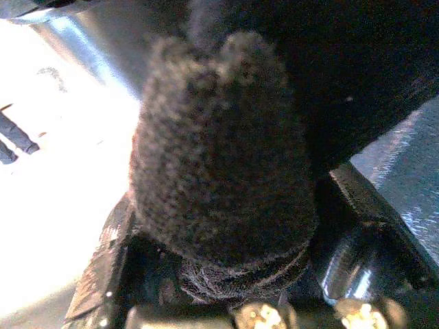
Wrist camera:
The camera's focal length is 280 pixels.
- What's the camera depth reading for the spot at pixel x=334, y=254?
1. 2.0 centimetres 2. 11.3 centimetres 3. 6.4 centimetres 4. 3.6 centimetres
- 3. 6.4 centimetres
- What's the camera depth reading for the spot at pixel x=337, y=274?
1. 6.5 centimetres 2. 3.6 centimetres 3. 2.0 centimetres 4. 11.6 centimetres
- 1. 6.5 centimetres
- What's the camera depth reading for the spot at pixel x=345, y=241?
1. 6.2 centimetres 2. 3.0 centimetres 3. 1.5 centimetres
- 1. 6.2 centimetres
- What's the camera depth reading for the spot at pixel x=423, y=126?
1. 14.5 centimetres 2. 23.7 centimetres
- 1. 14.5 centimetres
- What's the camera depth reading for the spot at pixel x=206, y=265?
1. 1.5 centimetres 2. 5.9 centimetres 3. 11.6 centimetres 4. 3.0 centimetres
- 2. 5.9 centimetres
